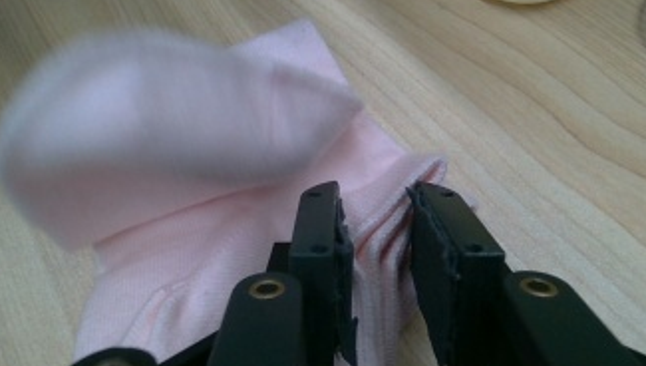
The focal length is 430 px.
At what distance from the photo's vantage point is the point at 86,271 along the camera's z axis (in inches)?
4.45

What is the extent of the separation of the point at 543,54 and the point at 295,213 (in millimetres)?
106

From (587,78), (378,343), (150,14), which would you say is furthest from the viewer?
(150,14)

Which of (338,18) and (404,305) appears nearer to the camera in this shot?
(404,305)

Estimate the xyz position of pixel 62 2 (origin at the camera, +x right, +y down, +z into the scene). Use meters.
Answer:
(-0.098, -0.068, 0.166)

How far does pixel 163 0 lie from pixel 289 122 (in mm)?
91

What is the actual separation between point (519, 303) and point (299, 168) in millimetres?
65

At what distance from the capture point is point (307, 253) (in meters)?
0.066

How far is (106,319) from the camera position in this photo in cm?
9.5

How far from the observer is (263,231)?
0.332 feet

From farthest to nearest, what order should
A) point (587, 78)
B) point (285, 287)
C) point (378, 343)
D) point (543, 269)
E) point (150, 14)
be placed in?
1. point (150, 14)
2. point (587, 78)
3. point (543, 269)
4. point (378, 343)
5. point (285, 287)

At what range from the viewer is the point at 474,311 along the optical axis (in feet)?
0.207

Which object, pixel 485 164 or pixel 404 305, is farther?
pixel 485 164

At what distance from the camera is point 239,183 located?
0.106 metres

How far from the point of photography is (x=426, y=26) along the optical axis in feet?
0.504

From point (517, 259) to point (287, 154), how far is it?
6.7 centimetres

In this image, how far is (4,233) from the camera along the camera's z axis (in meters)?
0.122

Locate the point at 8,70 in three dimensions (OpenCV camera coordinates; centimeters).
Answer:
(-10.7, -3.8, 15.1)

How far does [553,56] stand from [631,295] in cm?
8.1

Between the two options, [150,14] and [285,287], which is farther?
[150,14]

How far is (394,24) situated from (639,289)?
0.111 meters

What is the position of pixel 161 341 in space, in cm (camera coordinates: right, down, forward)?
(-3.3, 3.2, 8.9)

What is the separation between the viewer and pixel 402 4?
0.159 meters
